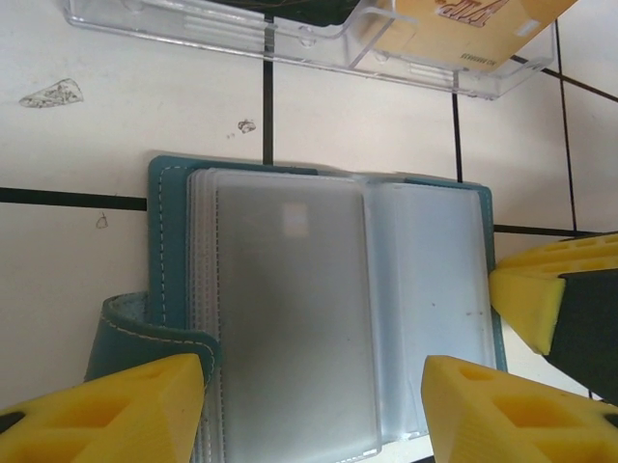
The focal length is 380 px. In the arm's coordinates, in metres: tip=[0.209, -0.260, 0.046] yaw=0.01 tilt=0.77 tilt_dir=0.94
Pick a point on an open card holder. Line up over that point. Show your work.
Open card holder: pixel (291, 290)
Going straight down, the gripper lands at: (267, 355)
Error right in the picture ~ 0.008 m
Error up in the picture ~ 0.020 m
Picture right, in the arm's axes = (cos(yaw), sin(yaw)) = (cos(0.01), sin(0.01)) = (1.000, 0.010)
Picture up, in the arm's axes = (-sin(yaw), cos(yaw)) = (-0.010, 1.000)
Move = error right * picture right + error up * picture up = 0.008 * (1.000, 0.010) + 0.020 * (-0.010, 1.000) = (0.008, 0.020) m
Target = tip + move = (0.209, -0.260) + (0.008, 0.020) = (0.217, -0.240) m
Distance to move = sqrt(0.008**2 + 0.020**2) = 0.022 m
Lined up already (within 0.02 m)? 0.022 >= 0.02, so no
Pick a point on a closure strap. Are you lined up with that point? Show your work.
Closure strap: pixel (146, 340)
Going straight down, the gripper lands at: (267, 355)
Error right in the picture ~ -0.037 m
Error up in the picture ~ 0.008 m
Picture right, in the arm's axes = (cos(yaw), sin(yaw)) = (cos(0.01), sin(0.01)) = (1.000, 0.010)
Picture up, in the arm's axes = (-sin(yaw), cos(yaw)) = (-0.010, 1.000)
Move = error right * picture right + error up * picture up = -0.037 * (1.000, 0.010) + 0.008 * (-0.010, 1.000) = (-0.037, 0.008) m
Target = tip + move = (0.209, -0.260) + (-0.037, 0.008) = (0.172, -0.252) m
Distance to move = sqrt((-0.037)**2 + 0.008**2) = 0.038 m
Lined up (within 0.02 m)? 0.038 >= 0.02, so no
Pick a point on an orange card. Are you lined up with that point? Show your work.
Orange card: pixel (473, 19)
Going straight down, the gripper lands at: (267, 355)
Error right in the picture ~ 0.083 m
Error up in the picture ~ 0.132 m
Picture right, in the arm's axes = (cos(yaw), sin(yaw)) = (cos(0.01), sin(0.01)) = (1.000, 0.010)
Picture up, in the arm's axes = (-sin(yaw), cos(yaw)) = (-0.010, 1.000)
Move = error right * picture right + error up * picture up = 0.083 * (1.000, 0.010) + 0.132 * (-0.010, 1.000) = (0.082, 0.133) m
Target = tip + move = (0.209, -0.260) + (0.082, 0.133) = (0.291, -0.127) m
Distance to move = sqrt(0.082**2 + 0.133**2) = 0.156 m
Lined up (within 0.02 m)? 0.156 >= 0.02, so no
